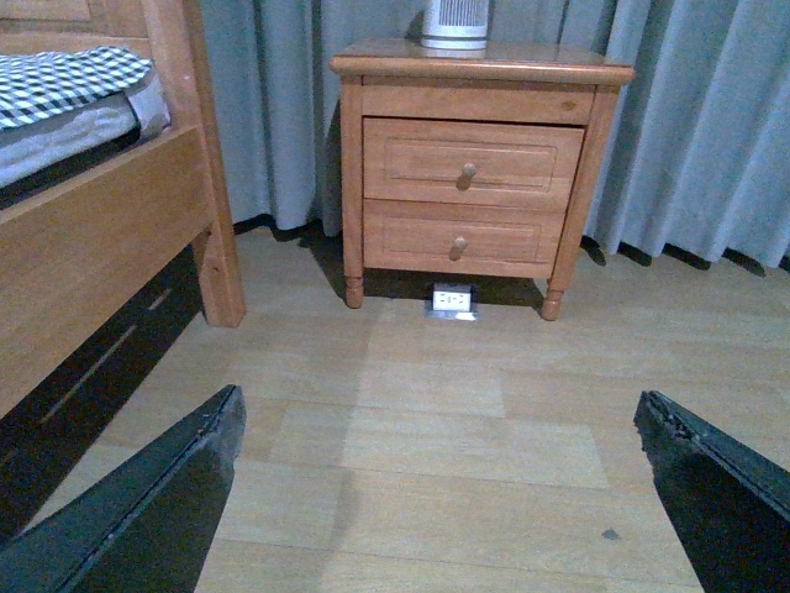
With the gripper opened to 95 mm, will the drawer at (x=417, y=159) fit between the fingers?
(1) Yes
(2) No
2
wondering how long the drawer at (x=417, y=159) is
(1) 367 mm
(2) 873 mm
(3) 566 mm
1
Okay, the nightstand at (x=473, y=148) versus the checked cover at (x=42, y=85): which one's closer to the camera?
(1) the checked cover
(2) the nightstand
1
